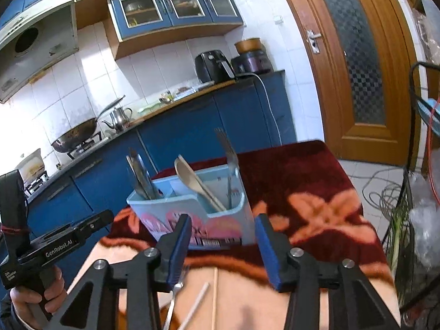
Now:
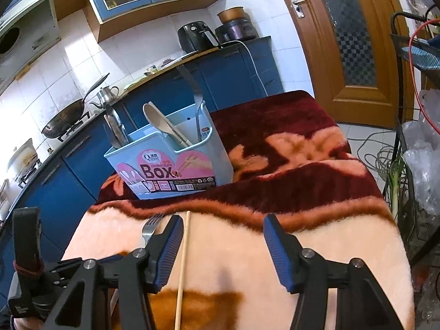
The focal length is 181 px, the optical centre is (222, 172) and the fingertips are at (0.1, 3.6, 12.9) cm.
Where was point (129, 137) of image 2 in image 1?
[153, 185]
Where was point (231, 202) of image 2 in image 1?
[258, 264]
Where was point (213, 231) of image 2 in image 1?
[240, 289]
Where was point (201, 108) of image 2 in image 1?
[236, 174]
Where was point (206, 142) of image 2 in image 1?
[239, 211]
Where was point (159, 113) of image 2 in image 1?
[190, 170]
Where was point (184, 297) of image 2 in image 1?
out of view
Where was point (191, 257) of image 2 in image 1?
[221, 311]
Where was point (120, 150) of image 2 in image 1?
[149, 203]
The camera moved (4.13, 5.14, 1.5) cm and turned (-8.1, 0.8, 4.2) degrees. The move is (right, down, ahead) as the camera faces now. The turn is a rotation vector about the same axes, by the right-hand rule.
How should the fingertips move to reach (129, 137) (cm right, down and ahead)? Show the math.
Same point in image 1: (153, 185)
Lens distortion: too large to triangulate
Depth by eye ≈ 29.6 cm
Right of the camera ≈ -17.1 cm
Down from the camera ≈ -6.4 cm
Offset = (right, down, depth) - fingertips = (-17.1, -6.4, 29.6) - (0.1, 3.6, 12.9) = (-17.2, -10.0, 16.7) cm
Would the fingertips close on that exact spot? no
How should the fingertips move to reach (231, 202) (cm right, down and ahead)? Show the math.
Same point in image 1: (258, 264)
Lens distortion: too large to triangulate
Depth by eye ≈ 21.8 cm
Right of the camera = (x - centre x) · depth / focal length = (231 - 222) · 21.8 / 181 = 1.1 cm
Down from the camera = (y - centre y) · depth / focal length = (202 - 172) · 21.8 / 181 = 3.6 cm
Offset = (right, down, depth) - fingertips = (1.1, 3.6, 21.8) - (0.1, 3.6, 12.9) = (1.0, 0.0, 8.9) cm
Would the fingertips close on that exact spot? no
